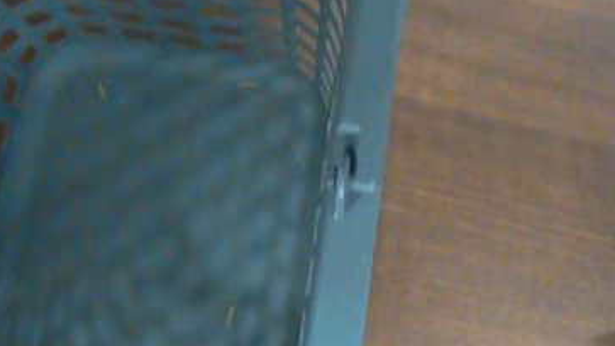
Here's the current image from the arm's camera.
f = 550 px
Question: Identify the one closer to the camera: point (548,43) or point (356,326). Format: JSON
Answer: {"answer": "point (356,326)"}

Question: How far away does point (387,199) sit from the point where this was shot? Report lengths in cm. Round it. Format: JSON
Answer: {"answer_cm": 46}

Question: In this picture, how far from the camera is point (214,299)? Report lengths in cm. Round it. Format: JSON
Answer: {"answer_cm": 44}

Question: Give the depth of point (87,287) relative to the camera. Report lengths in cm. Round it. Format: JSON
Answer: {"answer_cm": 45}

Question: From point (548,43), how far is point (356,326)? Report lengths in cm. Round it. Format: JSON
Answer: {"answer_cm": 40}

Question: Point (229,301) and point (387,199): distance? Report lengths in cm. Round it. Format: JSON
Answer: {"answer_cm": 15}

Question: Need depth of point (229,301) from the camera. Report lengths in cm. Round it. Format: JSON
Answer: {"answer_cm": 44}

